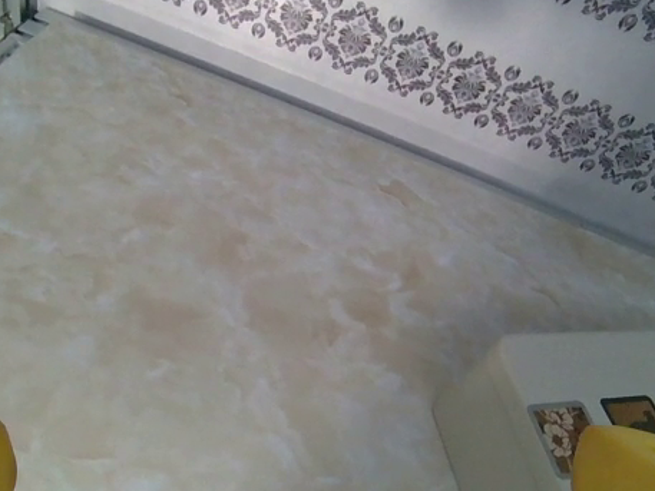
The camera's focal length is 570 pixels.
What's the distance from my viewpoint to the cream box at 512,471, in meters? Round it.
That's 0.31m.
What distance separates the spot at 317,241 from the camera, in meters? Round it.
About 0.45m from the camera.
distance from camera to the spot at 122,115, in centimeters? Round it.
I'd estimate 47cm.
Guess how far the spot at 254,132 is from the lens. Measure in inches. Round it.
The camera is 20in from the spot at 254,132.
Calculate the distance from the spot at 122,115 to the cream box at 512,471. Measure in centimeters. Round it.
Approximately 39cm.
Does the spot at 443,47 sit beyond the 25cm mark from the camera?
yes
